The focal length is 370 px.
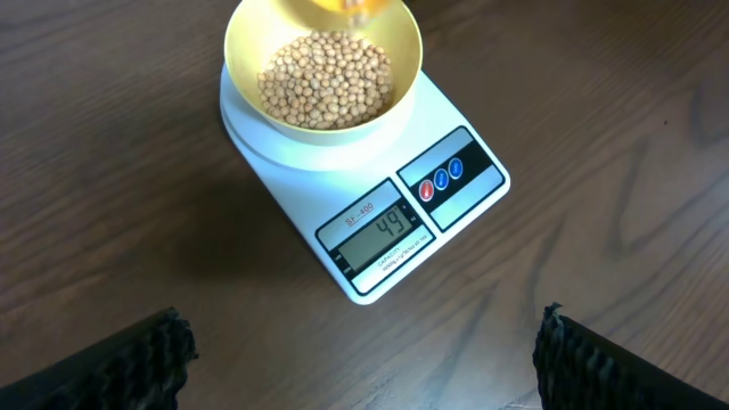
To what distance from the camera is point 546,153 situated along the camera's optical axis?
0.31 meters

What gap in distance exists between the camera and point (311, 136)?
0.22 metres

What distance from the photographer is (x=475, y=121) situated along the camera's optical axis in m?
0.31

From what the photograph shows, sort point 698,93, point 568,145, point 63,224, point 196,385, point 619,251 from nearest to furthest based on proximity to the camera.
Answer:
point 196,385 < point 63,224 < point 619,251 < point 568,145 < point 698,93

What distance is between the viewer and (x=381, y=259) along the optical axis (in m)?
0.25

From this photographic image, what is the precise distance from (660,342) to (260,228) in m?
0.30

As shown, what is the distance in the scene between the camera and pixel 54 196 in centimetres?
26.6

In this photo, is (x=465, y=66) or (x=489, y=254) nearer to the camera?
(x=489, y=254)

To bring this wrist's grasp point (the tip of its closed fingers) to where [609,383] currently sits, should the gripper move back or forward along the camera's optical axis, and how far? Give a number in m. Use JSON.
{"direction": "back", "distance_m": 0.023}

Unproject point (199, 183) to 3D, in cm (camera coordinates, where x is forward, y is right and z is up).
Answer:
(27.6, -12.6, 1.6)

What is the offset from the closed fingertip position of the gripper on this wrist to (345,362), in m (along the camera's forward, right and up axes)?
(0.152, -0.014, -0.072)

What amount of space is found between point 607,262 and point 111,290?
361 mm

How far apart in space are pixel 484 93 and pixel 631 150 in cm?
13.4

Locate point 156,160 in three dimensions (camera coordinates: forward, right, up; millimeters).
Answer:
(279, -160, 35)

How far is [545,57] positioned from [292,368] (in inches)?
13.20

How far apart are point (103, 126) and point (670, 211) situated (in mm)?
457

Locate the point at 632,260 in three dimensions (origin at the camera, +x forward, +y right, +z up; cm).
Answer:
(28.4, 20.5, -4.2)

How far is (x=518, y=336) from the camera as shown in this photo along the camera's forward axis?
10.28 inches

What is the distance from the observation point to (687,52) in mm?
349

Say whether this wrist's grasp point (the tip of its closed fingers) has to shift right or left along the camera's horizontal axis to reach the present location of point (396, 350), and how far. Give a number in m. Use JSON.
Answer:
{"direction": "right", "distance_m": 0.021}

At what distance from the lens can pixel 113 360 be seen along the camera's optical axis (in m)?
0.07

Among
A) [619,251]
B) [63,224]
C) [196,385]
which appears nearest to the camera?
[196,385]

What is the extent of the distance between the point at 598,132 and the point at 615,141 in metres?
0.02

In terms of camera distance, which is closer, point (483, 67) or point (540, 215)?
point (540, 215)

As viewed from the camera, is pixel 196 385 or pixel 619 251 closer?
pixel 196 385

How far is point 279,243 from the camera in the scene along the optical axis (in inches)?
10.54

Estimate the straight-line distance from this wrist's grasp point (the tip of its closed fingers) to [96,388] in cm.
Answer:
5.6
